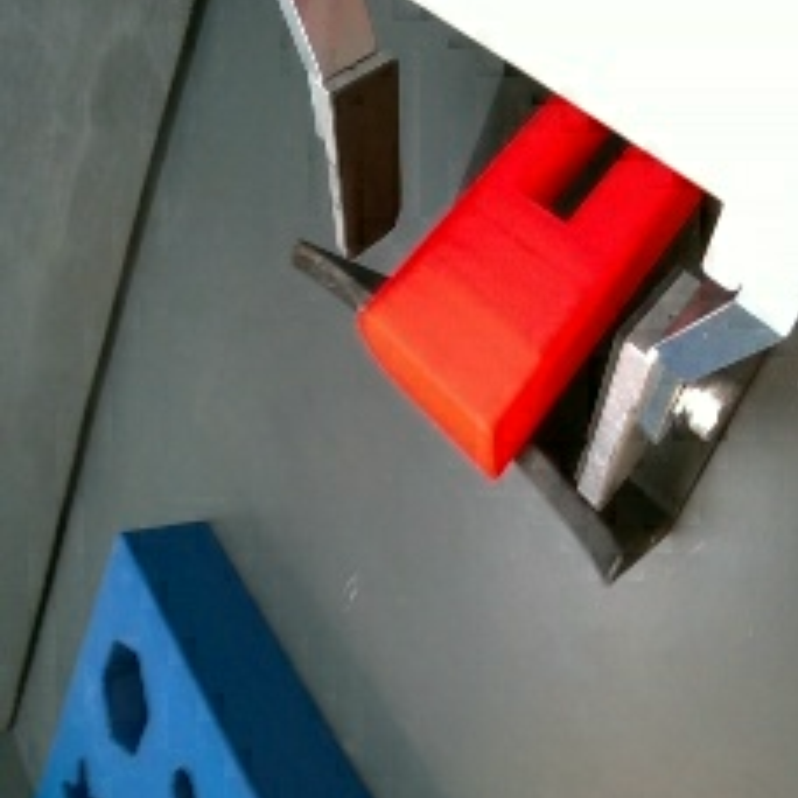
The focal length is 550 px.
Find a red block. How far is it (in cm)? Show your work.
Pixel: (488, 323)
Edge pixels: (454, 211), (599, 337)
Size in pixels = √((599 - 454)² + (337 - 211)²) = 192 px
Physical size ≈ 5.0 cm
Depth = focal length × physical size / size in pixels = 550 × 5.0 / 192 = 14.3 cm
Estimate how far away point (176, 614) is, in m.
0.26
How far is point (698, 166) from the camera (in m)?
0.07
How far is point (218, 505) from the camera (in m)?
0.31
